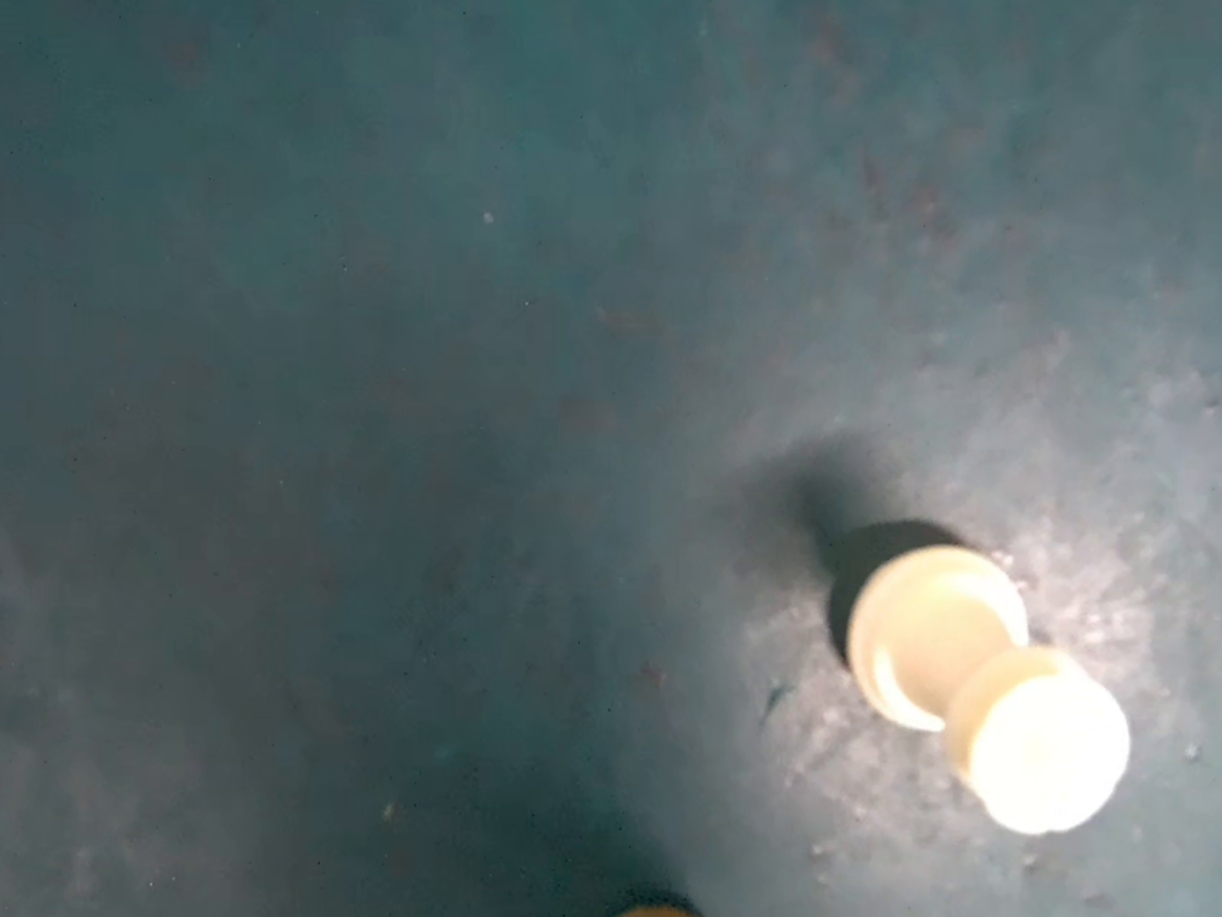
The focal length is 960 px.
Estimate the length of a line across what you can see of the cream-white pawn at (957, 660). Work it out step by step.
Physical size ≈ 2.7 cm
Opposite edges: (878, 570), (1092, 813)
Size in pixels = sqrt((1092 - 878)^2 + (813 - 570)^2) = 324 px
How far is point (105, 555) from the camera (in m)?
0.09
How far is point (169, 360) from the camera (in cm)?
8.3
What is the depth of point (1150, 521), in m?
0.10
